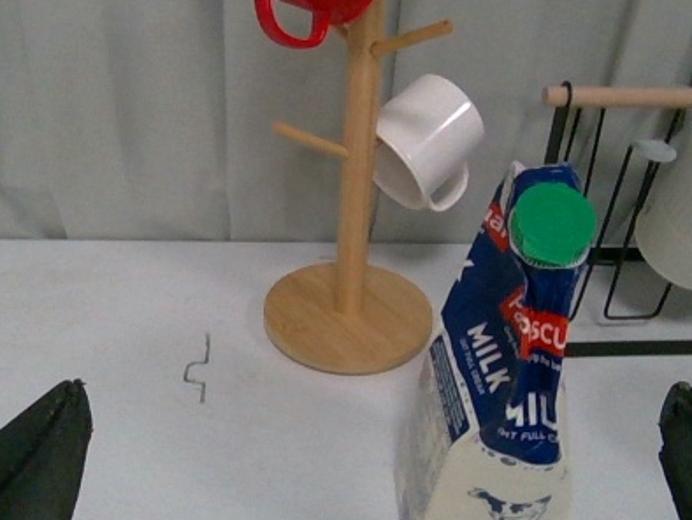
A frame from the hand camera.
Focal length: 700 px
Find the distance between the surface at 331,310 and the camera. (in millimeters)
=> 524
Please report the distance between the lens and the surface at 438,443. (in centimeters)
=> 32.0
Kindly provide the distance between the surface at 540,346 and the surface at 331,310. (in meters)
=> 0.276
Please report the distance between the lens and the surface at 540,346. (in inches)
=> 10.3
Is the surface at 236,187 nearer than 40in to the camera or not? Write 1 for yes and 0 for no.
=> 1
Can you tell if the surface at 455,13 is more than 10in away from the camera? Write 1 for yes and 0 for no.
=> 1
